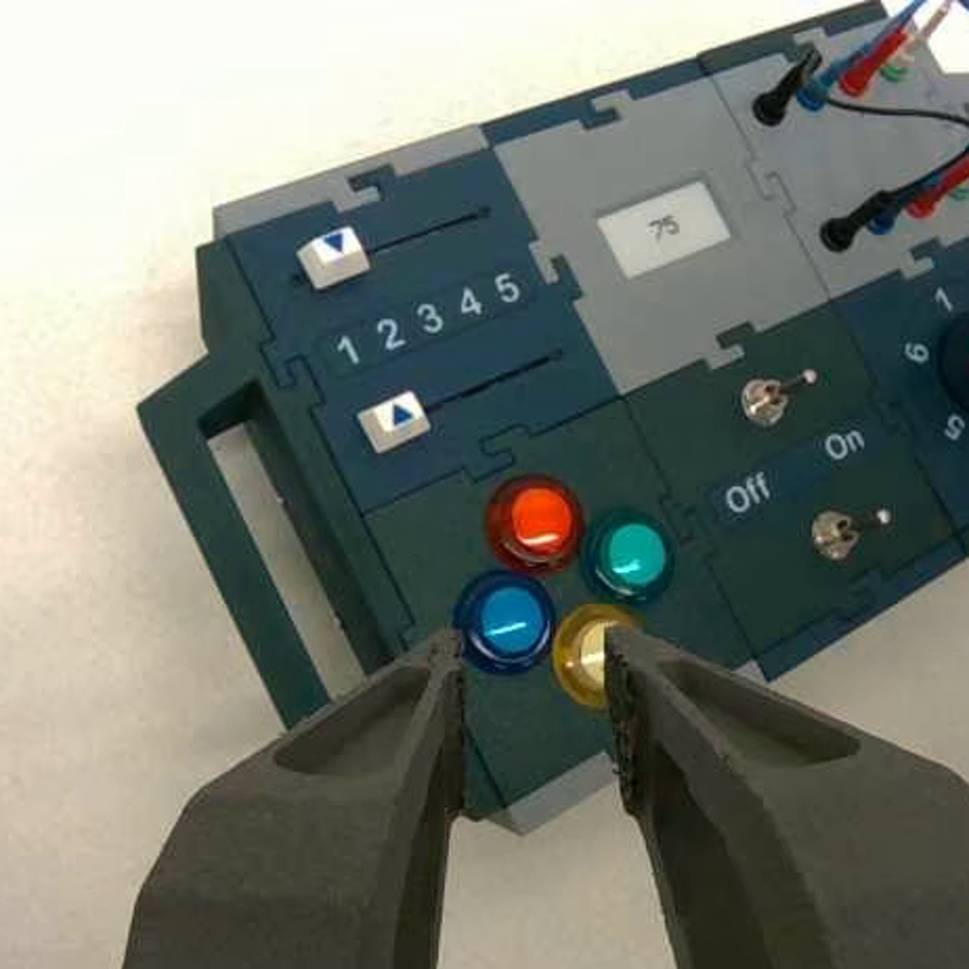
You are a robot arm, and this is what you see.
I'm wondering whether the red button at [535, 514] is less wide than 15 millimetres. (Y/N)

N

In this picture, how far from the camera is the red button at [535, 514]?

289 millimetres

